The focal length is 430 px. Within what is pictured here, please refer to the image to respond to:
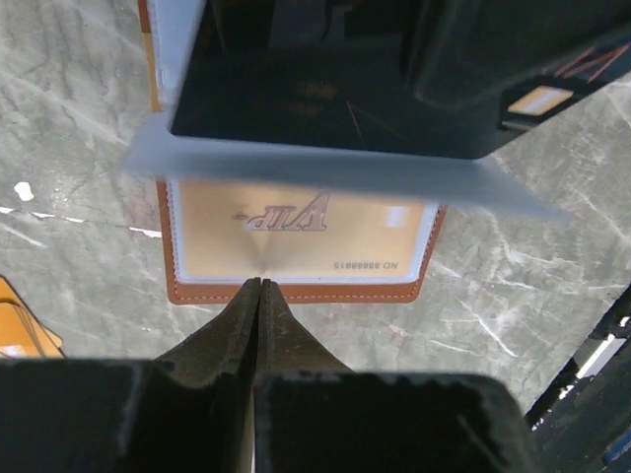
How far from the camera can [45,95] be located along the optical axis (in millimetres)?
126

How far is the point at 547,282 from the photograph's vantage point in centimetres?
19.7

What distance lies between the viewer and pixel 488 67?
66 millimetres

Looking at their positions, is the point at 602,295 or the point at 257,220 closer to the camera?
the point at 257,220

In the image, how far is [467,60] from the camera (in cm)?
6.4

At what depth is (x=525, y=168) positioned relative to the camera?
0.165 meters

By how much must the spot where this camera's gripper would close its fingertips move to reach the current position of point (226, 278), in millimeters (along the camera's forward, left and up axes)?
(13, 16, 2)

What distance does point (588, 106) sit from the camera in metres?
0.156

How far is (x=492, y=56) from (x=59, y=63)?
121 mm

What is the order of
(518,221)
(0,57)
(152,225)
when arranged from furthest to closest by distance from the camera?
(518,221) → (152,225) → (0,57)

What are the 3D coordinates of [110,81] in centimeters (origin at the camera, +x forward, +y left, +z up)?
(12.7, 6.4, 4.8)

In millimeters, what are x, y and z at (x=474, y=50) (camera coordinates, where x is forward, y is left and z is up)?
(62, -22, 26)

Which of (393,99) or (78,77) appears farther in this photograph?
(78,77)

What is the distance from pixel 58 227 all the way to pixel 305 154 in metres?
0.108

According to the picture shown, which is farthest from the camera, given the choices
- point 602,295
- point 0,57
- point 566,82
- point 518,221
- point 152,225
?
point 602,295

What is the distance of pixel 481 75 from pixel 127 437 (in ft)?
0.222

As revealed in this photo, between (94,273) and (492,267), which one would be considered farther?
(492,267)

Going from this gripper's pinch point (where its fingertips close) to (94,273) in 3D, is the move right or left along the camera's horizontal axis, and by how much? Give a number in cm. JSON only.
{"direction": "left", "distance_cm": 6.9}

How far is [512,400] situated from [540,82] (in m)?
0.074

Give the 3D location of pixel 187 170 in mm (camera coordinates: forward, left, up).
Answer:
(83, 26, 13)

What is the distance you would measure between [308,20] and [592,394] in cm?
26.2

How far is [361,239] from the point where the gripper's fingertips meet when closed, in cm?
4.0

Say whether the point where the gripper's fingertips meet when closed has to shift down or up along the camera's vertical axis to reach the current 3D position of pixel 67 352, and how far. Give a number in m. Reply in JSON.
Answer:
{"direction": "down", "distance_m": 0.033}

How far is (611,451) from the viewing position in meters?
0.273

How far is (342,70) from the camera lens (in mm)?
75

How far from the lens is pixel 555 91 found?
0.091 meters

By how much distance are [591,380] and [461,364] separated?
76 mm
